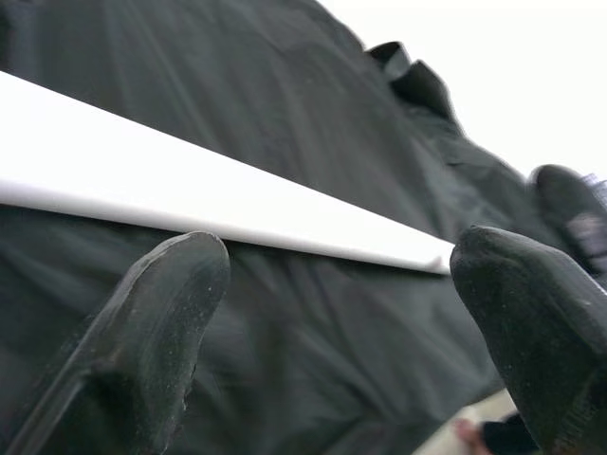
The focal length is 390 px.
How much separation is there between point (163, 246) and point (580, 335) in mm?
75

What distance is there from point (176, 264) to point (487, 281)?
6.5cm

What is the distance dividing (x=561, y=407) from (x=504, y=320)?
18mm

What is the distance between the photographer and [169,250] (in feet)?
0.253

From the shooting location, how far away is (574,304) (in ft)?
0.203

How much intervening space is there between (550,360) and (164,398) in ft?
0.219

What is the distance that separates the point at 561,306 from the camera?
64 millimetres

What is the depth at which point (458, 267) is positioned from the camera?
0.316ft

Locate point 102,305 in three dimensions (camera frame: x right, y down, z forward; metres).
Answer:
(-0.033, 0.013, 0.063)

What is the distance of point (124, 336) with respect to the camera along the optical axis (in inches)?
2.38

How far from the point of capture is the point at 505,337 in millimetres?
76

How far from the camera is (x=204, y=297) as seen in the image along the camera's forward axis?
0.085 meters

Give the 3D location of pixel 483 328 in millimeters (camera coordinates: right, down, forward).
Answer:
(40, 22, 86)

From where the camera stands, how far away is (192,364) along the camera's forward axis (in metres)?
0.083

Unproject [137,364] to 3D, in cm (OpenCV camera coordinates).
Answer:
(-2.6, 2.1, 6.1)

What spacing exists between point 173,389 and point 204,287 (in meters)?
0.021

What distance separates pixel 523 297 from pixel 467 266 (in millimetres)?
20

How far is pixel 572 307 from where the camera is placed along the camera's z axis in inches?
2.45
